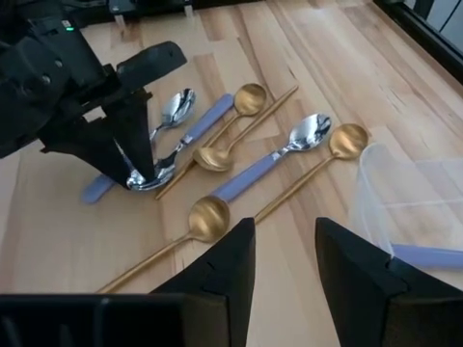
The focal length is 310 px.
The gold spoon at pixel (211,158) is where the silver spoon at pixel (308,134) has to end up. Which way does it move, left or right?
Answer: left
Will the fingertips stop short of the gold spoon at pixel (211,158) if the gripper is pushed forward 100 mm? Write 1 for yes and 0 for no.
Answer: 1
